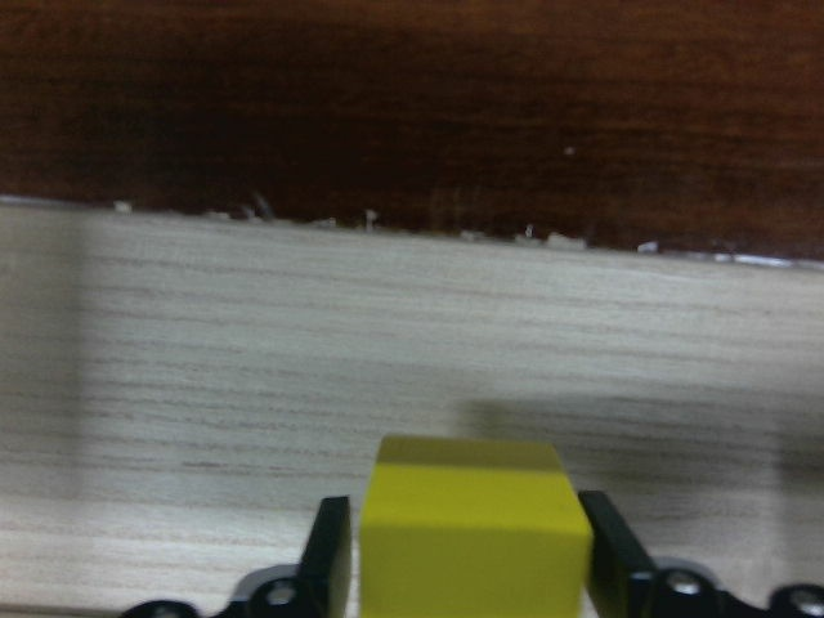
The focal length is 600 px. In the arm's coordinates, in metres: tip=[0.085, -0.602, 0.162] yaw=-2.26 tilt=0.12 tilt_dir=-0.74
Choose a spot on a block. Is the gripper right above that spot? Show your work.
Block: at (477, 531)
Where the gripper would land: (461, 525)
Offset right in the image ~ 0.001 m
Offset up in the image ~ 0.013 m
Image right, in the arm's axes = (cos(yaw), sin(yaw)) = (cos(-2.26), sin(-2.26)) = (-0.636, -0.772)
Image up, in the arm's axes = (-sin(yaw), cos(yaw)) = (0.772, -0.636)
Move = offset right * image right + offset up * image up = 0.001 * (-0.636, -0.772) + 0.013 * (0.772, -0.636) = (0.009, -0.009) m
Goal = tip + move = (0.085, -0.602) + (0.009, -0.009) = (0.094, -0.611) m
Length of the move = sqrt(0.009**2 + (-0.009)**2) = 0.013 m
Lined up (within 0.02 m)? 0.013 < 0.02, so yes
